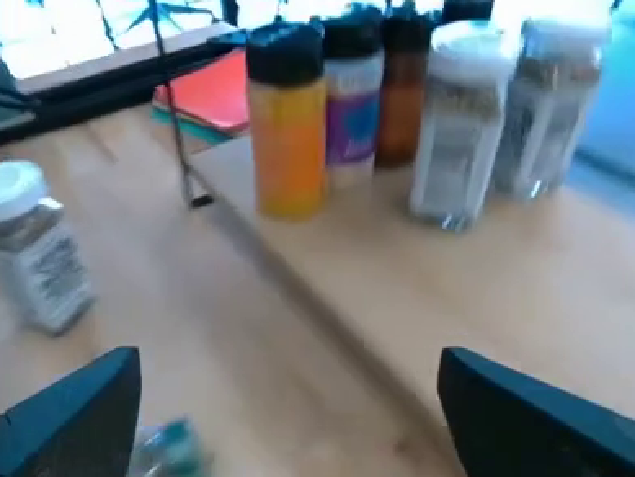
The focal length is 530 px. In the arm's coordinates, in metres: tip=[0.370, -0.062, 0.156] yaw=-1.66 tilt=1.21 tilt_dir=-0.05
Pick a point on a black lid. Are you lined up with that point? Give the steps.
Black lid: at (286, 61)
Where the gripper would land if it went straight down: below the picture
Gap right in the picture: about 0.010 m
Gap up in the picture: about 0.218 m
Picture right, in the arm's axes = (cos(yaw), sin(yaw)) = (cos(-1.66), sin(-1.66)) = (-0.089, -0.996)
Picture up, in the arm's axes = (-sin(yaw), cos(yaw)) = (0.996, -0.089)
Move = gap right * picture right + gap up * picture up = 0.010 * (-0.089, -0.996) + 0.218 * (0.996, -0.089) = (0.216, -0.029) m
Goal = tip + move = (0.370, -0.062) + (0.216, -0.029) = (0.586, -0.091) m
Distance to move = sqrt(0.216^2 + (-0.029)^2) = 0.218 m
Lined up (within 0.02 m)? 0.218 >= 0.02, so no
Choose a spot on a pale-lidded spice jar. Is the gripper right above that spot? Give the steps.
Pale-lidded spice jar: at (22, 232)
Where the gripper would land if it went straight down: below the picture
Gap right in the picture: about -0.144 m
Gap up in the picture: about 0.171 m
Picture right, in the arm's axes = (cos(yaw), sin(yaw)) = (cos(-1.66), sin(-1.66)) = (-0.089, -0.996)
Picture up, in the arm's axes = (-sin(yaw), cos(yaw)) = (0.996, -0.089)
Move = gap right * picture right + gap up * picture up = -0.144 * (-0.089, -0.996) + 0.171 * (0.996, -0.089) = (0.183, 0.128) m
Goal = tip + move = (0.370, -0.062) + (0.183, 0.128) = (0.553, 0.066) m
Distance to move = sqrt(0.183^2 + 0.128^2) = 0.223 m
Lined up (within 0.02 m)? 0.223 >= 0.02, so no
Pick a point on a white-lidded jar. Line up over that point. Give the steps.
White-lidded jar: at (474, 49)
Where the gripper would land if it went straight down: below the picture
Gap right in the picture: about 0.106 m
Gap up in the picture: about 0.211 m
Picture right, in the arm's axes = (cos(yaw), sin(yaw)) = (cos(-1.66), sin(-1.66)) = (-0.089, -0.996)
Picture up, in the arm's axes = (-sin(yaw), cos(yaw)) = (0.996, -0.089)
Move = gap right * picture right + gap up * picture up = 0.106 * (-0.089, -0.996) + 0.211 * (0.996, -0.089) = (0.201, -0.124) m
Goal = tip + move = (0.370, -0.062) + (0.201, -0.124) = (0.571, -0.186) m
Distance to move = sqrt(0.201^2 + (-0.124)^2) = 0.236 m
Lined up already (within 0.02 m)? 0.236 >= 0.02, so no
